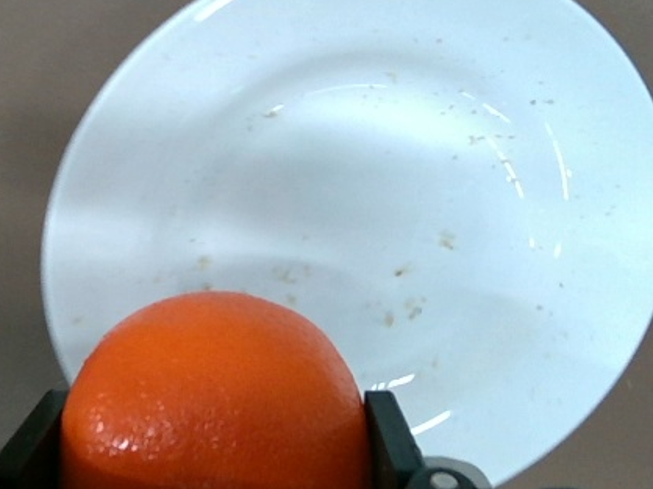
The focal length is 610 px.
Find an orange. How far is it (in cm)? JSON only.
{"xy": [216, 427], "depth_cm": 11.7}
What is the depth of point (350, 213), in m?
0.238
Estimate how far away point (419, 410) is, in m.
0.263
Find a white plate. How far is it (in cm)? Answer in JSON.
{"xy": [389, 139], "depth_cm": 23.0}
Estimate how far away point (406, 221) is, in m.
0.242
